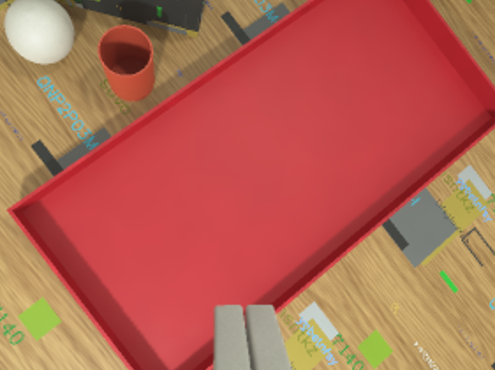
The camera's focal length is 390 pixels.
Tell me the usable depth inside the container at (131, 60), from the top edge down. 4 cm
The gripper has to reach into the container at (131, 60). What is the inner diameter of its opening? 3 cm
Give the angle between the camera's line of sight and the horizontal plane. 76°
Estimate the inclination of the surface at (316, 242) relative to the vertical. 90°
